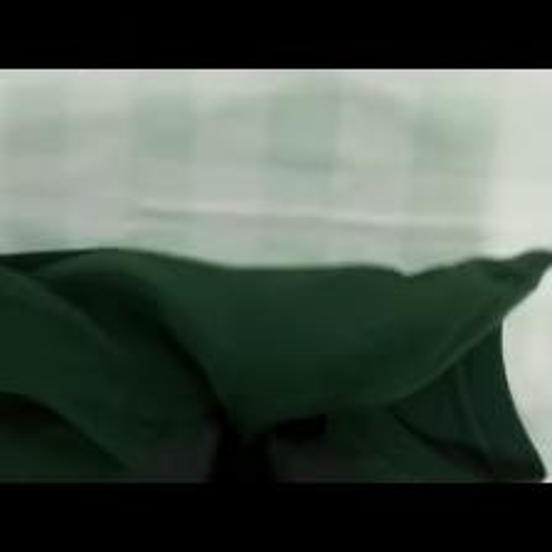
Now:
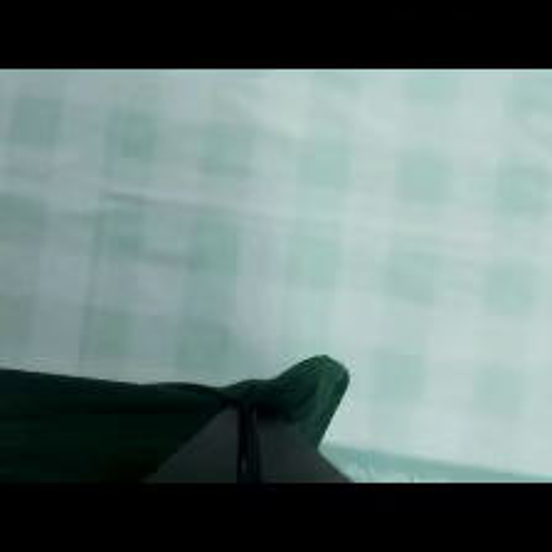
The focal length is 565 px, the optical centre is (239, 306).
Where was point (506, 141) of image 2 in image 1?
out of view
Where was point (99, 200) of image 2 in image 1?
[139, 227]
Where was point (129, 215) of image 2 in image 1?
[179, 245]
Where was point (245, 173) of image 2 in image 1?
[338, 173]
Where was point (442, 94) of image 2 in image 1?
out of view
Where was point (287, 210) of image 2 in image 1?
[404, 226]
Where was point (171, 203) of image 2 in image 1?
[233, 225]
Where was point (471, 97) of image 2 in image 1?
out of view
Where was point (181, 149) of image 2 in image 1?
[241, 143]
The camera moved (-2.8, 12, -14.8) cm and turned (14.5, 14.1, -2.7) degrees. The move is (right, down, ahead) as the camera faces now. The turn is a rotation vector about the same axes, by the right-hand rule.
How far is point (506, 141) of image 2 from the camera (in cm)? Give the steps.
Same point in image 1: out of view, so can't triangulate
Estimated depth ≈ 47.2 cm
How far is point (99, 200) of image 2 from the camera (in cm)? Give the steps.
Same point in image 1: (139, 227)
Lens distortion: small
With the camera's turn undone = (139, 227) rotated by (-14.5, -14.1, 2.7) degrees = (-13, 362)
Shift in y = 362 - 200 = 162 px
Pixels from centre = 362 - 306 = 56 px
Depth = (focal length · move down - pixels from centre · move ahead) / shift = (565 · 12 - 56 · (-14.8)) / 162 = (6780 - (-828.8)) / 162 = 7608.8 / 162 = 47.0 cm
